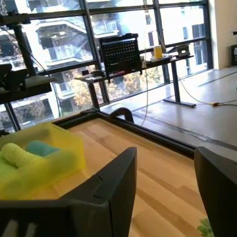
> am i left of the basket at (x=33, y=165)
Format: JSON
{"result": false}
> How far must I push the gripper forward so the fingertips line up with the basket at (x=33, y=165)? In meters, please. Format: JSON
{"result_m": 0.261}
